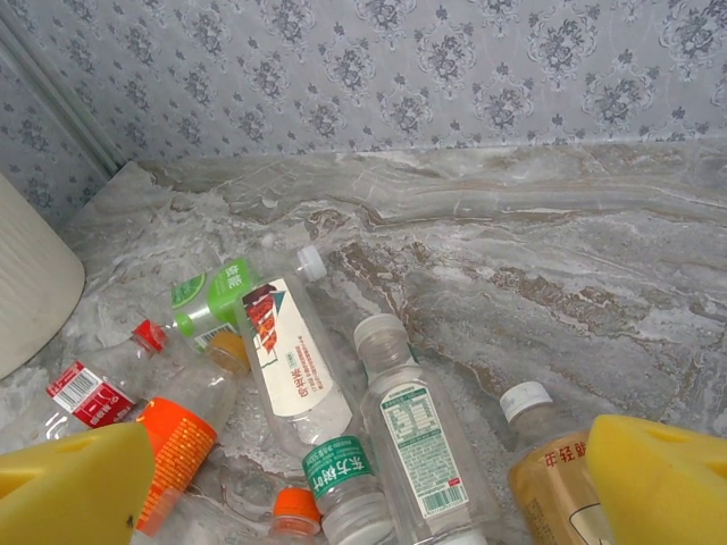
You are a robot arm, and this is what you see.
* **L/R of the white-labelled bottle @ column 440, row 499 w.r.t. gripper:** right
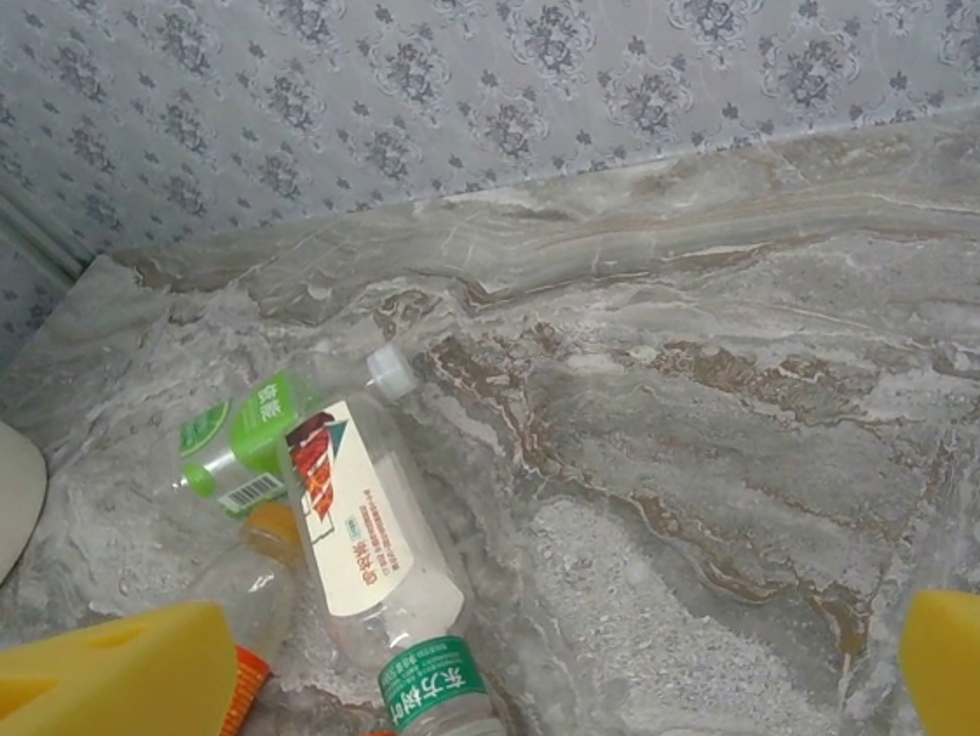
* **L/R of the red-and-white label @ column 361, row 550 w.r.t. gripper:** left
